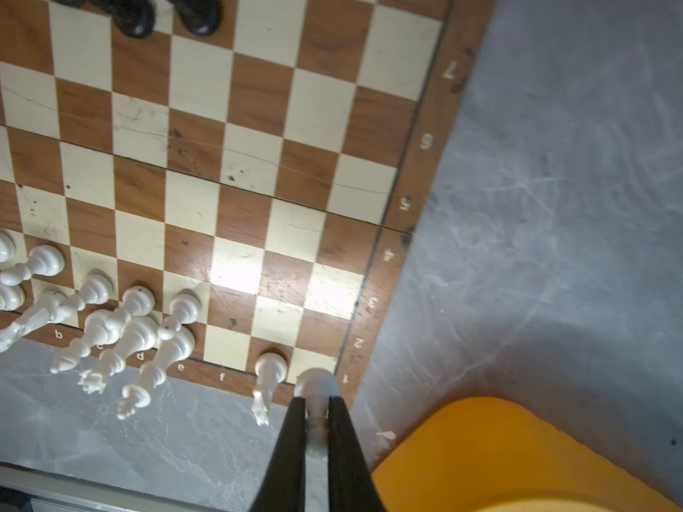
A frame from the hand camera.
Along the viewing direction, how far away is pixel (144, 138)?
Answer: ~12.1 cm
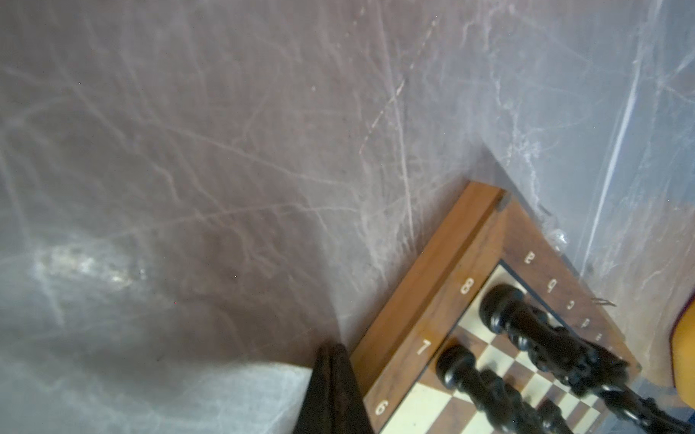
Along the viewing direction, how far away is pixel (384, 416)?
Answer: ~9.2 cm
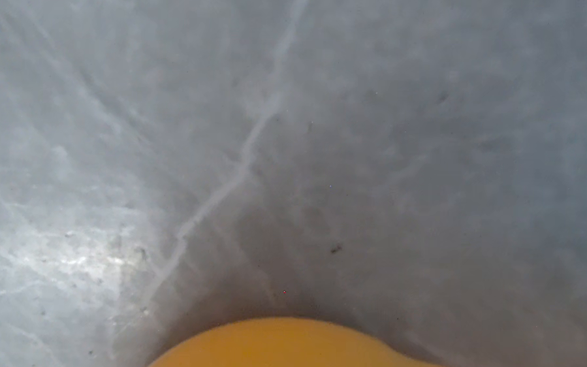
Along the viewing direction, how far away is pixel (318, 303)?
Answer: ~9.2 cm
